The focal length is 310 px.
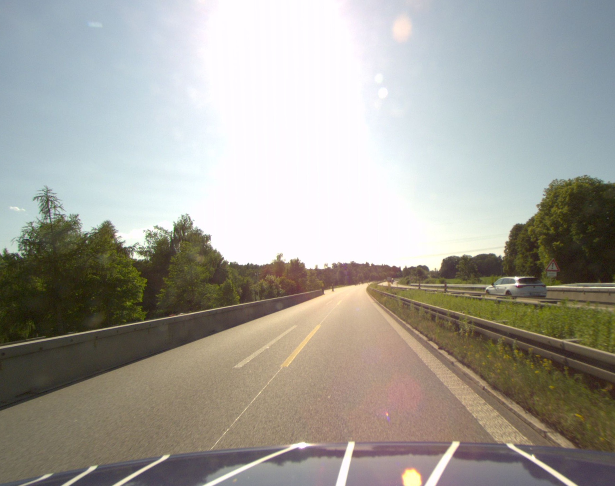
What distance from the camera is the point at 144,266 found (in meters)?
48.3

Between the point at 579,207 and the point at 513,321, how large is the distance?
59.9 m

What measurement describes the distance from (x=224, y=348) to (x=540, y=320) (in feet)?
25.0

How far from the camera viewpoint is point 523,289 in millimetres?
13891

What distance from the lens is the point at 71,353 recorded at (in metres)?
5.62

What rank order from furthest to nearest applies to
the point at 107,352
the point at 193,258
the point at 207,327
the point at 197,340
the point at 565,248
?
the point at 565,248
the point at 193,258
the point at 207,327
the point at 197,340
the point at 107,352

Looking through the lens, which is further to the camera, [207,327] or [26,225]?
[26,225]

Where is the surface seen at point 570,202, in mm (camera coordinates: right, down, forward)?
(45026, -7043, 48241)

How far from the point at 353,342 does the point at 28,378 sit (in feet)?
21.1

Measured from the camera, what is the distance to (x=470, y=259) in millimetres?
56403

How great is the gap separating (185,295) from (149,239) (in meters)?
26.5

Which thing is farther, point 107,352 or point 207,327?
point 207,327

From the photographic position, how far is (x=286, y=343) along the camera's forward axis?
8.72 metres

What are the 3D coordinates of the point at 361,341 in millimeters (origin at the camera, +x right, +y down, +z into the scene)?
(1589, 2834, 8475)

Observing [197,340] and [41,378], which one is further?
[197,340]

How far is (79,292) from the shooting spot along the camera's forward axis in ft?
50.2

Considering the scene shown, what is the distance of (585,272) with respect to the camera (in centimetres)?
4606

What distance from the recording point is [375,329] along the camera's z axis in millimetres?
10259

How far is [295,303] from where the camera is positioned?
24.2 meters

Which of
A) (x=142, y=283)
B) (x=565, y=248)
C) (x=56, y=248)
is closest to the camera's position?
(x=56, y=248)

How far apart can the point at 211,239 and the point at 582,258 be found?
2539 inches

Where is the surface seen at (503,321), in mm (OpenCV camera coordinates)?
(4113, 1618, 5773)

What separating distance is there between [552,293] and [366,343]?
10.4 meters
